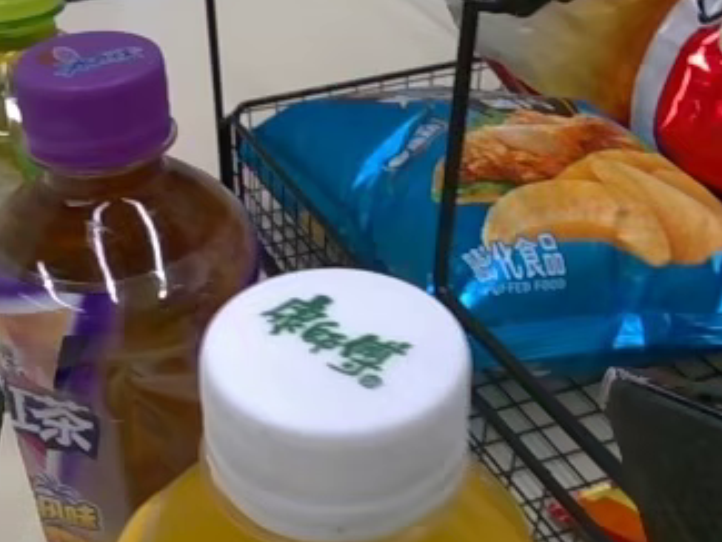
Question: Where along the depth axis is the spot at pixel (32, 41), counting from the camera? Report lengths in mm. A rough figure will do.
Answer: 230

Question: Please report the distance between the lens and the purple-capped bottle seen at (103, 292). Report lengths in mm. A rough figure will do.
Answer: 164

Question: What's the straight distance from the purple-capped bottle seen at (103, 292) over to the spot at pixel (465, 158)? Report lengths in mm. A rough figure will do.
Answer: 138

Question: Depth to the spot at pixel (47, 174), please. Report lengths in mm. A rough figure will do.
Answer: 170

Question: How far is the spot at pixel (465, 158) from me, looking through this camera? Report lengths in mm. A rough figure will do.
Answer: 270

Question: Which is farther away in this picture, the spot at pixel (78, 272) or the spot at pixel (558, 223)?
Answer: spot at pixel (558, 223)

